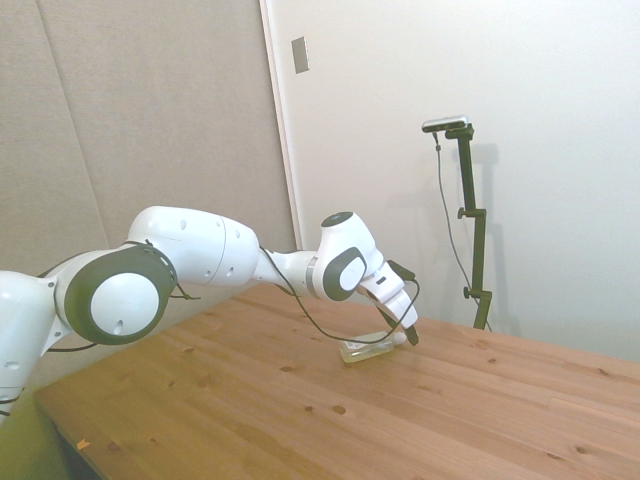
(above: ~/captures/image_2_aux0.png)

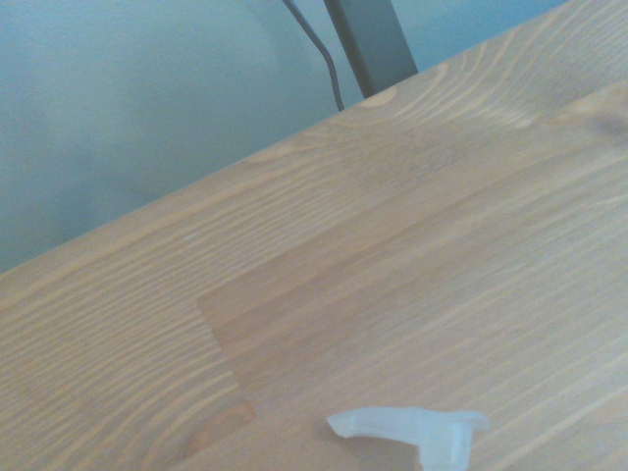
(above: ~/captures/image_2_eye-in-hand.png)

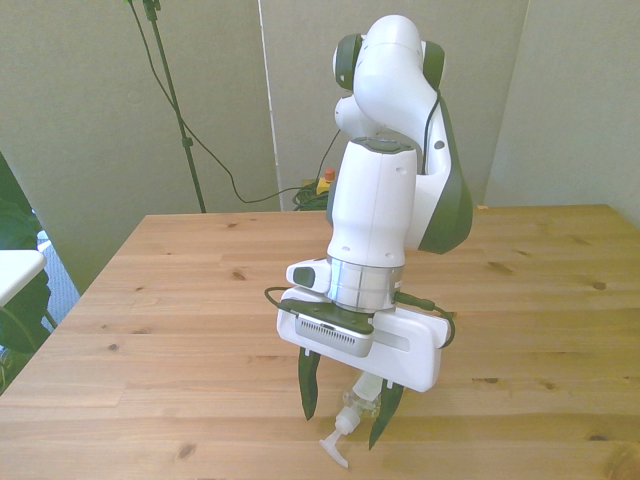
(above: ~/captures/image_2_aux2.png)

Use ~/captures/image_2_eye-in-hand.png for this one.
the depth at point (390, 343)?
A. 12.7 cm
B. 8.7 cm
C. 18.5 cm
C. 18.5 cm
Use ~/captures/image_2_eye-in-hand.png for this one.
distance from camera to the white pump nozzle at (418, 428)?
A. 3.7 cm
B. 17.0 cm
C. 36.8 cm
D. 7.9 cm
B. 17.0 cm
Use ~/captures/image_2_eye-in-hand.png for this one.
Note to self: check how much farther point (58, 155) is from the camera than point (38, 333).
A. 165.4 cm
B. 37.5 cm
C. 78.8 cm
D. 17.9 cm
B. 37.5 cm
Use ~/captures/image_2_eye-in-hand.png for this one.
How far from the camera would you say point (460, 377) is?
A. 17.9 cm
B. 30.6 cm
A. 17.9 cm
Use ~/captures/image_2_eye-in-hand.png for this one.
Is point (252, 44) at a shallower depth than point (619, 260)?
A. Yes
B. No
B. No
